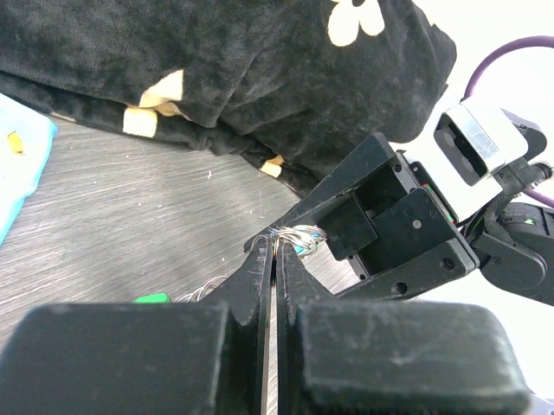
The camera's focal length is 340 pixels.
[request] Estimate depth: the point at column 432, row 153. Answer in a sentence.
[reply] The depth is 8.5 inches.
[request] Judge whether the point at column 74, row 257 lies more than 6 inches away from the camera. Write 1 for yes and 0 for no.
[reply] 1
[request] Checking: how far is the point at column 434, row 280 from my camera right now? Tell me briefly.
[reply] Maybe 7.9 inches.
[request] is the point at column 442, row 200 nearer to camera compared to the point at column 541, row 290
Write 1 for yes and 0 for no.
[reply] 1
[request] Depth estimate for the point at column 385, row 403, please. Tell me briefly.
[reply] Roughly 1.1 inches from the viewpoint.
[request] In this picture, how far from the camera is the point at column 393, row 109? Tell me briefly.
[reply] 17.7 inches, roughly.
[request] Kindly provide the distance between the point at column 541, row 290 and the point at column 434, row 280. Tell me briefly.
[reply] 4.7 inches
